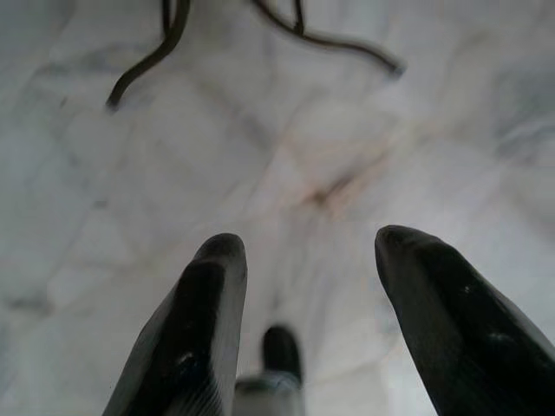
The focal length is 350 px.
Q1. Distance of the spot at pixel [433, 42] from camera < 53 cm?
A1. Nope.

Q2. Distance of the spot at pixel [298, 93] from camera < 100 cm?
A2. Yep.

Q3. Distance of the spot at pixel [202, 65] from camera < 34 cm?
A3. Nope.

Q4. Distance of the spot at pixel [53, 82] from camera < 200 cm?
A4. Yep.

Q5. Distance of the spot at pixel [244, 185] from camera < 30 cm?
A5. Nope.

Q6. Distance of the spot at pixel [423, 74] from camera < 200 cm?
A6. Yep.

